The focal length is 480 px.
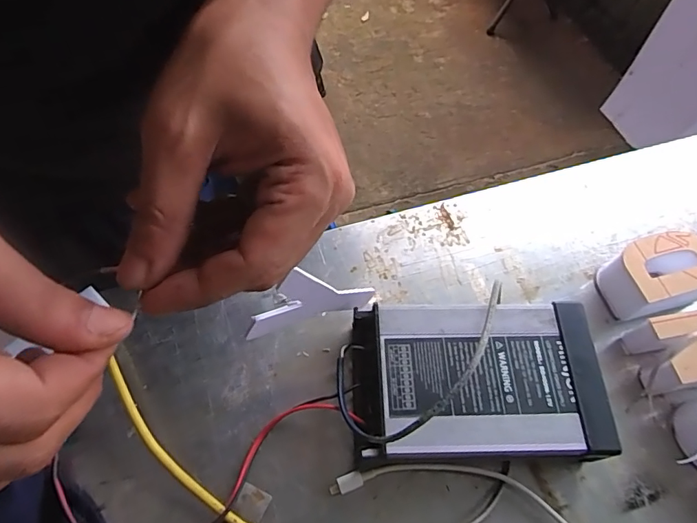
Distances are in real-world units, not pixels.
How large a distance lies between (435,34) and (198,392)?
1954 mm

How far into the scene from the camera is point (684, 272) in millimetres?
404

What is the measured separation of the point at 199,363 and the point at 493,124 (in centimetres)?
156.8

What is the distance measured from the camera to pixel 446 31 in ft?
6.432

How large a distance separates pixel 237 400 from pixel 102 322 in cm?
23.0

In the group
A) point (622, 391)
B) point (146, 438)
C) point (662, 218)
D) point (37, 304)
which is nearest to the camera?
point (37, 304)

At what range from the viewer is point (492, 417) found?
0.331 m

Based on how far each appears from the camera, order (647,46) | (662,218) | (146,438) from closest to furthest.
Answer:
(146,438) < (662,218) < (647,46)

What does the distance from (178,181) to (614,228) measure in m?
0.446

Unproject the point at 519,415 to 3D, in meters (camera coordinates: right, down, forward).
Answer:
(0.119, 0.107, 0.331)

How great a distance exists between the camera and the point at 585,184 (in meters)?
0.498

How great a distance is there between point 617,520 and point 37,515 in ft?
1.316

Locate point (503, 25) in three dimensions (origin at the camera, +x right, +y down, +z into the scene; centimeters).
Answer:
(66.3, -100.7, 204.2)

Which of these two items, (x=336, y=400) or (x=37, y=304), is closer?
(x=37, y=304)

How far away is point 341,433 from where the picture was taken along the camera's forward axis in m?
0.369

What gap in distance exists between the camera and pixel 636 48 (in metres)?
1.715

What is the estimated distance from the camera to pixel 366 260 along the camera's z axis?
1.447 feet

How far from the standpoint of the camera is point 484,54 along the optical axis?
1.919m

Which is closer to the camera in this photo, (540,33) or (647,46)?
(647,46)

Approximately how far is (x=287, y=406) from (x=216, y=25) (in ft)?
0.921

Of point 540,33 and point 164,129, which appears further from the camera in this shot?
point 540,33

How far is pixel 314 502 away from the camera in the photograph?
13.60 inches

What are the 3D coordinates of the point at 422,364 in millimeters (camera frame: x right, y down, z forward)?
(54, 75, 348)
